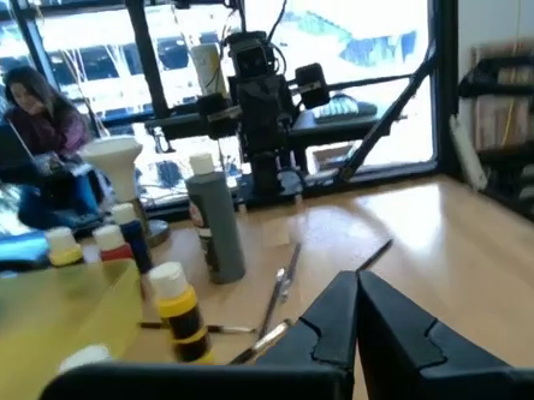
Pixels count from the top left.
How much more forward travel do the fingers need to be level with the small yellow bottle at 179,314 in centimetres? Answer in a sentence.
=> In the pointing direction, the distance still to close between the jaws and the small yellow bottle at 179,314 is 18.5 cm.
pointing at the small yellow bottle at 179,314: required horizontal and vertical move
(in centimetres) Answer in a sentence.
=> In the wrist camera view, aligning the jaws with the small yellow bottle at 179,314 takes a move of 12.7 cm to the left and 13.2 cm down.
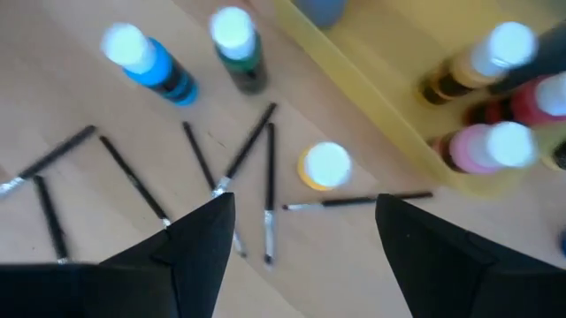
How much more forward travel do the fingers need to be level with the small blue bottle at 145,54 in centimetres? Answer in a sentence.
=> In the pointing direction, the distance still to close between the jaws and the small blue bottle at 145,54 is 10.5 cm.
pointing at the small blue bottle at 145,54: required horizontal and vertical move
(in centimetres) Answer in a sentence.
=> In the wrist camera view, aligning the jaws with the small blue bottle at 145,54 takes a move of 10.1 cm to the left and 5.3 cm up.
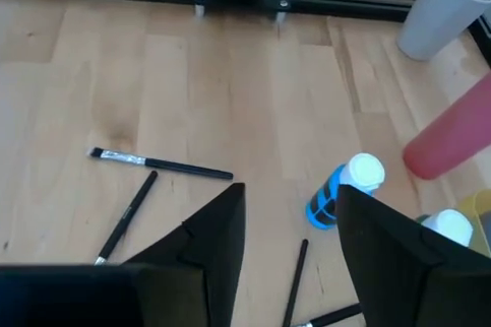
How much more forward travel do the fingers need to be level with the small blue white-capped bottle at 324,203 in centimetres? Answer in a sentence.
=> In the pointing direction, the distance still to close between the jaws and the small blue white-capped bottle at 324,203 is 14.4 cm.
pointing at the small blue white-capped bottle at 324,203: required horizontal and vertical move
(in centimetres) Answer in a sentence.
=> In the wrist camera view, aligning the jaws with the small blue white-capped bottle at 324,203 takes a move of 4.0 cm to the right and 8.9 cm down.
